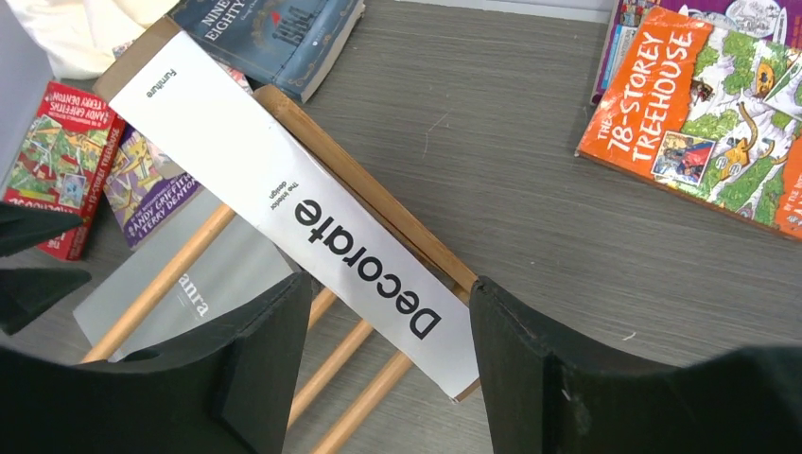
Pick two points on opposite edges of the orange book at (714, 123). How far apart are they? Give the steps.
Physical size ≈ 13.4 cm
Edge pixels: (688, 196), (747, 36)
Size in pixels = √((747 - 688)² + (196 - 36)²) = 171 px
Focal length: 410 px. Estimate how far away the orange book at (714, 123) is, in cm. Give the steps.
Distance = focal length × physical size / size in pixels = 410 × 13.4 / 171 = 32.1 cm
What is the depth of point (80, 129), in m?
0.49
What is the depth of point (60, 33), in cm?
54.7
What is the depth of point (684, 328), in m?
0.34
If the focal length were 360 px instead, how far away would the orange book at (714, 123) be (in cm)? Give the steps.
Distance = focal length × physical size / size in pixels = 360 × 13.4 / 171 = 28.2 cm
